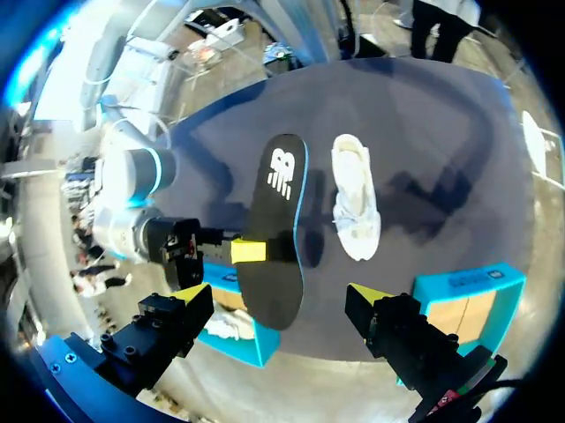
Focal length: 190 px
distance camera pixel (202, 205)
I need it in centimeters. about 66 cm
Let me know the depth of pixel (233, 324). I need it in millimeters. about 555 mm
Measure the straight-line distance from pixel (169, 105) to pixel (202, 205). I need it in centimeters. about 233 cm
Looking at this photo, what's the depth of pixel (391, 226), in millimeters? about 407 mm
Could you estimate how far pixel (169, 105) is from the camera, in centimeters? about 192 cm
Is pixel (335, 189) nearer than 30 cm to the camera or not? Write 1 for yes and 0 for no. 0
